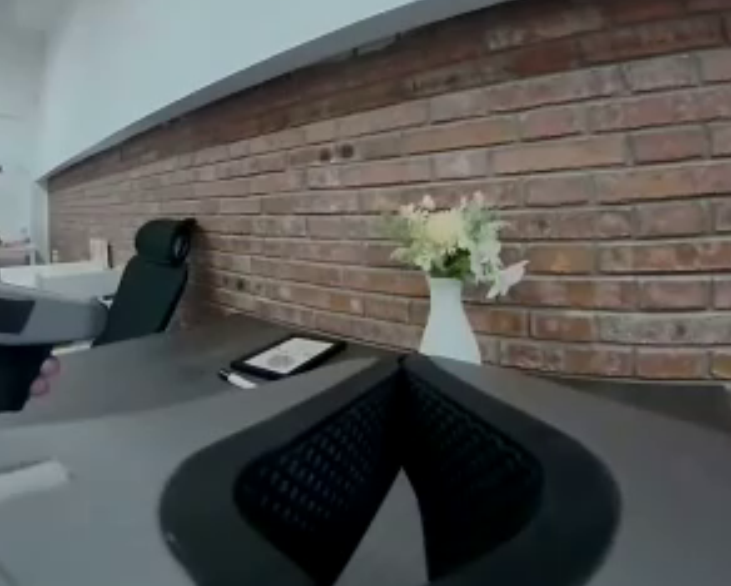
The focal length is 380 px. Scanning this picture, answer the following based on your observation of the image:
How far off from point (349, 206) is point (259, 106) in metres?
0.461

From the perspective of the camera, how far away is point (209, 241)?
127.8cm

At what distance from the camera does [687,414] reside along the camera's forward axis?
443 millimetres

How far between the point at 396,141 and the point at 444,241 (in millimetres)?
316

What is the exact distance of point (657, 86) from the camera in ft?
1.395

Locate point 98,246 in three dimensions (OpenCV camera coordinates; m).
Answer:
(-1.588, -0.185, 2.057)

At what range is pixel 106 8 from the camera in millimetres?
1523

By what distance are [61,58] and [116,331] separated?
9.488 ft

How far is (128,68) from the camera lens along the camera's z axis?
1.305m

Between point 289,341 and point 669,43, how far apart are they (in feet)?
3.179

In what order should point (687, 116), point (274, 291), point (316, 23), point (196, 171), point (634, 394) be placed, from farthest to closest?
point (196, 171) → point (274, 291) → point (316, 23) → point (634, 394) → point (687, 116)

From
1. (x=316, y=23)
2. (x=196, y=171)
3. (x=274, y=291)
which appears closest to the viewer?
(x=316, y=23)

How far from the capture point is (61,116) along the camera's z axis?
7.630ft

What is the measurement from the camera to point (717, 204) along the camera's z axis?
42.4 centimetres

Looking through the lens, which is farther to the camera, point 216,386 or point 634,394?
point 216,386

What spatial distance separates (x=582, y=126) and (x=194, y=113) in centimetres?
129.8

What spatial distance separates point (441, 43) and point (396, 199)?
0.339 m

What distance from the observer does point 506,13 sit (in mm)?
530

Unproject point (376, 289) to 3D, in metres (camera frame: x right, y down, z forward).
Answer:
(0.025, -0.007, 0.860)

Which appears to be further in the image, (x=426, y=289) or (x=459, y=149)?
(x=426, y=289)

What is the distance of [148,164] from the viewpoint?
1.556m

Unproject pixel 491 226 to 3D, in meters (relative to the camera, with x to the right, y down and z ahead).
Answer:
(0.187, -0.093, 0.537)

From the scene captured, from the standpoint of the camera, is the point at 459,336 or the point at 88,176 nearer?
the point at 459,336
